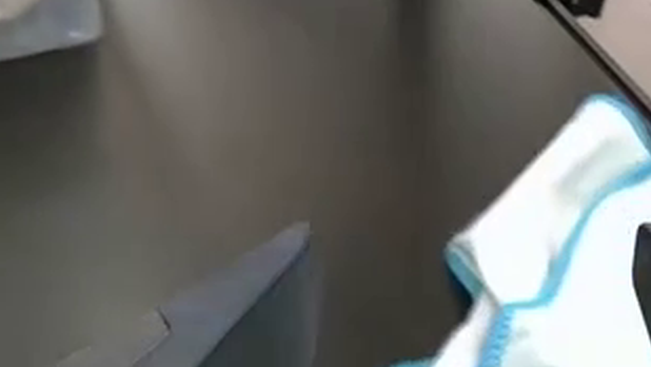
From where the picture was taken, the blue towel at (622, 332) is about 21.2 cm away.
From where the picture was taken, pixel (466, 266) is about 25.8 cm away.
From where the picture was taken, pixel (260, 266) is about 8.9 cm away.
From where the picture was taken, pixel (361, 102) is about 34.8 cm away.
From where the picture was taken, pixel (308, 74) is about 36.7 cm away.
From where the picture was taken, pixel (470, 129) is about 33.1 cm away.
